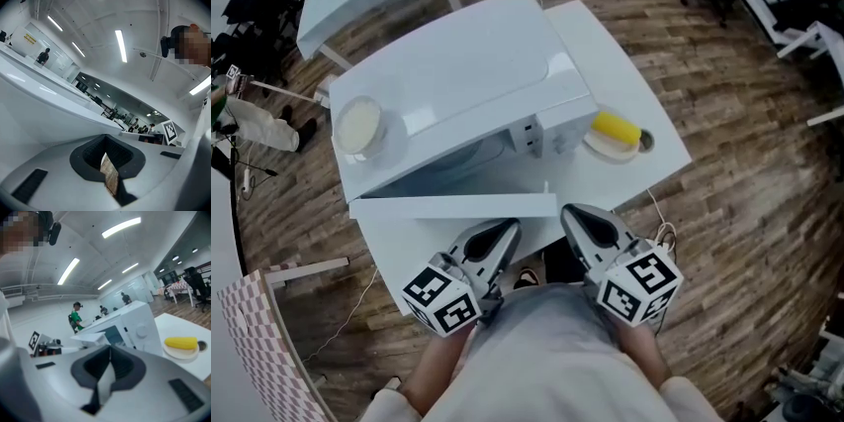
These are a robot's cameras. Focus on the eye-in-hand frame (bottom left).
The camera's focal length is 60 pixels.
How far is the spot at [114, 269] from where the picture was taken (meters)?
Its depth is about 3.917 meters.
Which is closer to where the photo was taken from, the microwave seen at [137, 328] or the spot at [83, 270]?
It looks like the microwave seen at [137, 328] is nearer.
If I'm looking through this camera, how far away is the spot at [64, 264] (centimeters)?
I'd estimate 190.6 centimeters.
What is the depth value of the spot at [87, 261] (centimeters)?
The camera is 248.6 centimeters from the spot at [87, 261].
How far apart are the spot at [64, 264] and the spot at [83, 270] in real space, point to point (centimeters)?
I get 129.0 centimeters.
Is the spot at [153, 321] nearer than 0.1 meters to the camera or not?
No.
